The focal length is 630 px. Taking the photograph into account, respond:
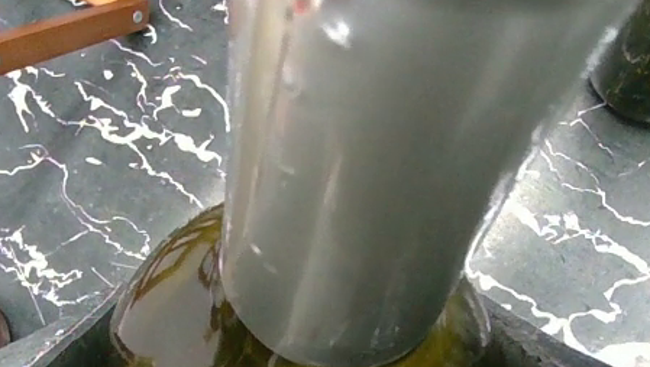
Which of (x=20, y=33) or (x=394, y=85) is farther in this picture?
(x=20, y=33)

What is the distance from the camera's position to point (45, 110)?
1.339ft

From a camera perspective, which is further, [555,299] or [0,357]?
[555,299]

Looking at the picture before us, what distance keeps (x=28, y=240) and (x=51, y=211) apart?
0.075 ft

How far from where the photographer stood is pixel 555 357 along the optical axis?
10.2 centimetres

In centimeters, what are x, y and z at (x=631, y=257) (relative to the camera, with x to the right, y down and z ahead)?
(15.3, 3.8, 31.3)

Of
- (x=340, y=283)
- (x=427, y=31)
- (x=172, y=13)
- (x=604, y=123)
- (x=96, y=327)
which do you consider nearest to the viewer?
(x=427, y=31)

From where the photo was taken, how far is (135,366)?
0.340 feet

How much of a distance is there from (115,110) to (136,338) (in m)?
0.318

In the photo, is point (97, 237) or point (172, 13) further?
point (172, 13)

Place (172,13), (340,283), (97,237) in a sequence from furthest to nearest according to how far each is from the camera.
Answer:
(172,13) → (97,237) → (340,283)

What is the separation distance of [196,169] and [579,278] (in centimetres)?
22.0

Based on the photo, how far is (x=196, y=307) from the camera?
0.100m

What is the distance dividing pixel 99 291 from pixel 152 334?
280mm

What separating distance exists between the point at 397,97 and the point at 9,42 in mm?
327

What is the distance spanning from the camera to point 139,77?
15.82 inches

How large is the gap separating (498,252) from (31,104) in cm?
31.0

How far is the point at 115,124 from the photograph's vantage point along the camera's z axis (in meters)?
0.394

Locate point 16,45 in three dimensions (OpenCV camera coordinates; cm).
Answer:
(-16.3, -7.3, 33.0)

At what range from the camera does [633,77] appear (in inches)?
11.86

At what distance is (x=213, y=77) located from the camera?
0.391 metres

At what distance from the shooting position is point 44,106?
1.343 ft

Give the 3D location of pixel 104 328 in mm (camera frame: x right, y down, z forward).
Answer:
(-44, 29, 123)
